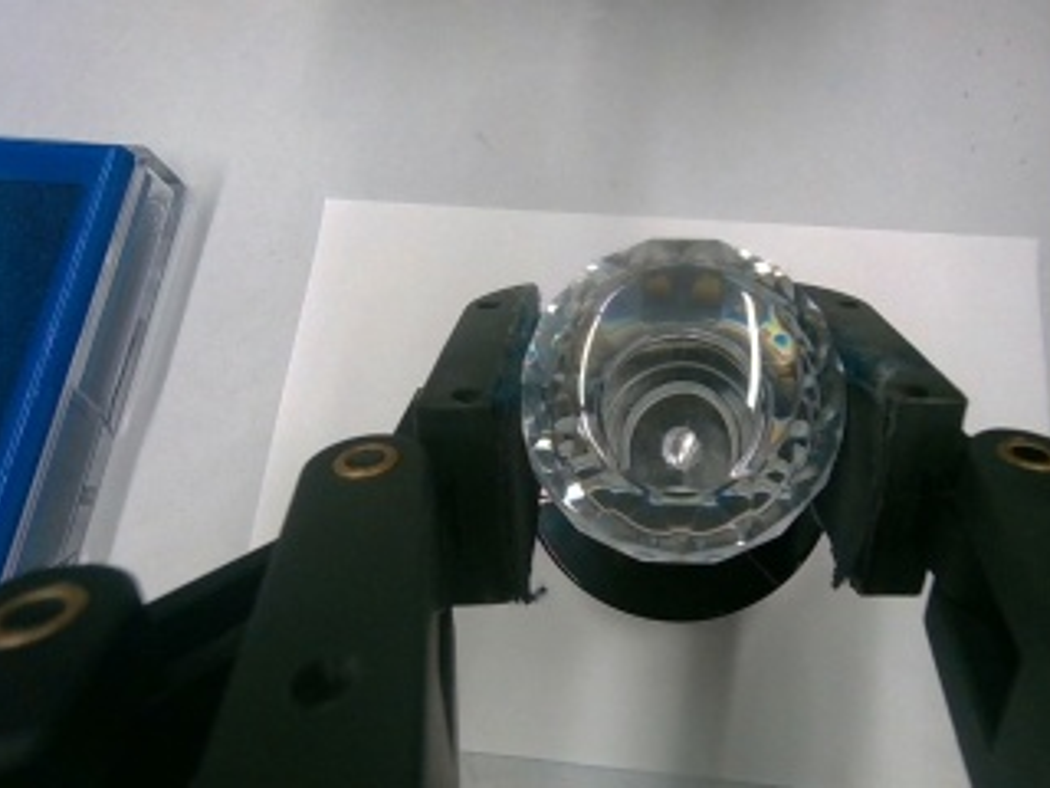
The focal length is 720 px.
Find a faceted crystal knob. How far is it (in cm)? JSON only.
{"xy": [680, 385], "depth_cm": 7.6}
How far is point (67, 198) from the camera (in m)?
0.14
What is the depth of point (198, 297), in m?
0.15
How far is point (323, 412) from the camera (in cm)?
14.0
